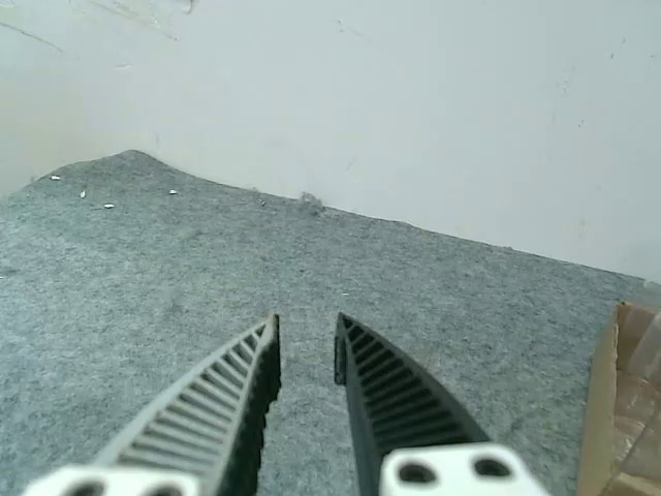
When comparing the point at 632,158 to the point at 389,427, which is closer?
the point at 389,427

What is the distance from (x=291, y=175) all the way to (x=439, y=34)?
0.605 ft

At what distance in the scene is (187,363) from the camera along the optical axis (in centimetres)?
27.9

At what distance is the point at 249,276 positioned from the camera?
0.352 meters

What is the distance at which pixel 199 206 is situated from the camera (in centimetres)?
43.2

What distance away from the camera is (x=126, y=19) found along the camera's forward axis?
444mm

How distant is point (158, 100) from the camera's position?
1.551 ft

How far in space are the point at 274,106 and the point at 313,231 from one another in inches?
5.03

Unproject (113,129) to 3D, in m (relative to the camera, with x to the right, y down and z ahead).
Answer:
(-0.233, -0.131, 0.505)

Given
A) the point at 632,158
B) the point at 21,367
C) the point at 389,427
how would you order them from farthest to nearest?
1. the point at 632,158
2. the point at 21,367
3. the point at 389,427

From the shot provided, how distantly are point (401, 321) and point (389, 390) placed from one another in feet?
0.770

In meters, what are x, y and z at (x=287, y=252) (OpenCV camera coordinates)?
(-0.034, 0.001, 0.381)

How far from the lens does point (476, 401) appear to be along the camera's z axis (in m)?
0.272

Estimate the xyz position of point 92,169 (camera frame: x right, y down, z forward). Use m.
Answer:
(-0.235, -0.080, 0.465)

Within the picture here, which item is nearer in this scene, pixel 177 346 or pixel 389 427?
pixel 389 427

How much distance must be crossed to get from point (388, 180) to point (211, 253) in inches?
7.07

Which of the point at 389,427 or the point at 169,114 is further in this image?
the point at 169,114

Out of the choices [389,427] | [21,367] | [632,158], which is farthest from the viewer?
[632,158]

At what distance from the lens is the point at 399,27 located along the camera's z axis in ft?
1.246

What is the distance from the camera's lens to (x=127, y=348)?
0.940 ft

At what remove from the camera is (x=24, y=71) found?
50.4 cm

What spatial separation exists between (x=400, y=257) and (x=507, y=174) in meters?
0.122

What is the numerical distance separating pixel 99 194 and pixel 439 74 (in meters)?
0.319
